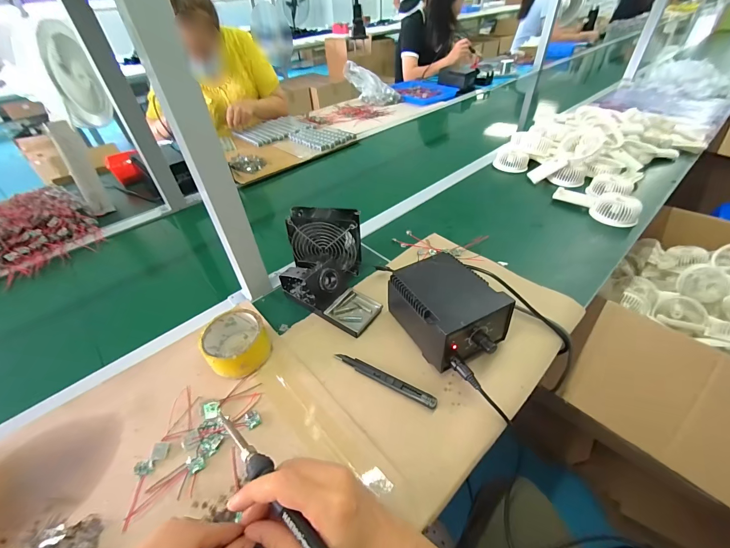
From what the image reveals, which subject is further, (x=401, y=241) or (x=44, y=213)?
(x=44, y=213)

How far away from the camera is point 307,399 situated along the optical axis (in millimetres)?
415

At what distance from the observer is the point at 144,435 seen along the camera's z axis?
386mm

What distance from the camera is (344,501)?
9.91 inches

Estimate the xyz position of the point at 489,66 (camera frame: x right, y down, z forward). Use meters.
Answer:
(0.743, -1.241, 1.876)

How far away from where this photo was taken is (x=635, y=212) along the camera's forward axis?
0.672 metres

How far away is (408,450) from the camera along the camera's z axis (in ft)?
1.182

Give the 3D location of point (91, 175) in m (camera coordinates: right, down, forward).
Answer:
(-0.667, -0.240, 0.765)

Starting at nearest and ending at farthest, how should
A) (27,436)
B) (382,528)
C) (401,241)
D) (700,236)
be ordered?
(382,528)
(27,436)
(401,241)
(700,236)

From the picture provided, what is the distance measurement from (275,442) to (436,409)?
19.9 cm

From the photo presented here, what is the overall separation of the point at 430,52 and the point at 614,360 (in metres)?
1.991

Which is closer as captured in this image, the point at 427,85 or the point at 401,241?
the point at 401,241

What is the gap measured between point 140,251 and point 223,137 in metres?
0.656

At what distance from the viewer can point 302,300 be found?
0.542 m

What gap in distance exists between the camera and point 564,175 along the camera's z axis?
2.671ft

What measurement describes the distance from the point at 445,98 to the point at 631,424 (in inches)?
56.31

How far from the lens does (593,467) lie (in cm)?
85.1

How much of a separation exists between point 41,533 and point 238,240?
0.375 metres

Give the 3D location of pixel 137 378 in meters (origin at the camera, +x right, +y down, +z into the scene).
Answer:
(-0.321, 0.147, 0.444)

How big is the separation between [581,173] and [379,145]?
2.237 feet

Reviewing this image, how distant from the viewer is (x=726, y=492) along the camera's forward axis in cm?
60.3

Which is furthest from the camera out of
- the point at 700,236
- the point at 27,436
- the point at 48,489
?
the point at 700,236

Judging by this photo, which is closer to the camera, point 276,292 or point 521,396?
point 521,396
